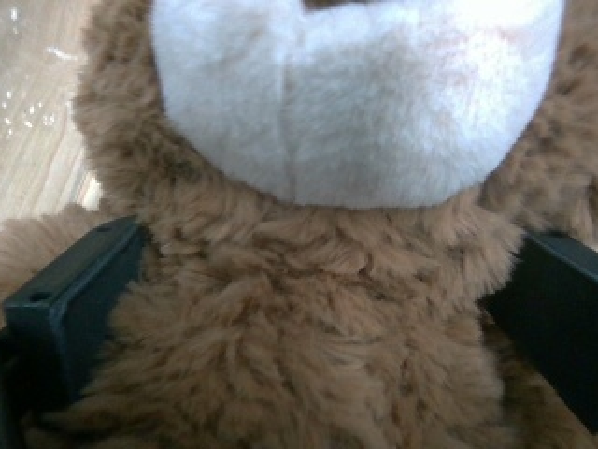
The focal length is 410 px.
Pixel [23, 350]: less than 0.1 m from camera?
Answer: yes
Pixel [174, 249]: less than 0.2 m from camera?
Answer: yes
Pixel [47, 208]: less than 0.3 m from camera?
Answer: yes
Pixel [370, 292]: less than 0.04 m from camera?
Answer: no
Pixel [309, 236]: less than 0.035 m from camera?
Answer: no
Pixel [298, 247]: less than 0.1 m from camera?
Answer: yes
